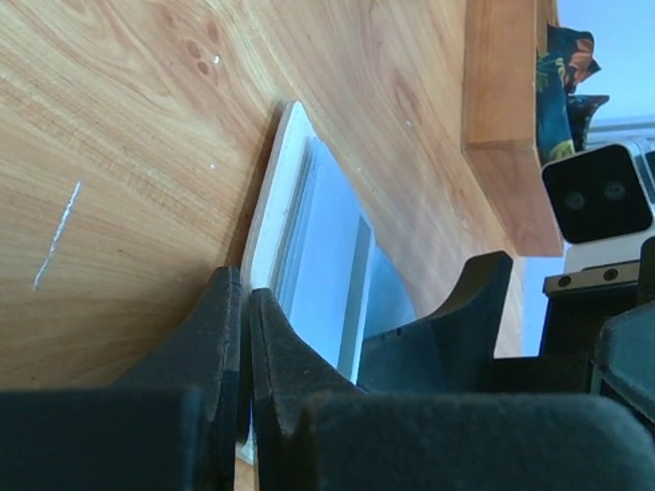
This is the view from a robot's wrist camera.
**Of point (x=426, y=147) and point (x=612, y=84), which sits deeper in the scene?**
Point (x=612, y=84)

**How far is point (x=286, y=223) from where the picture was taken?**
17.7 cm

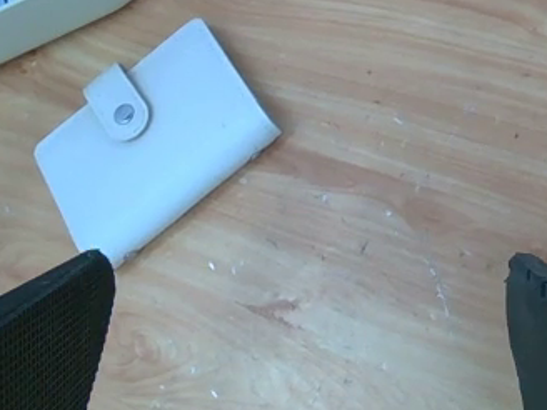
**Of point (x=302, y=380) and point (x=0, y=340), which sits deeper in the scene?**
Point (x=302, y=380)

**How far is point (x=396, y=115) from where the picture was taken?**
30.7 cm

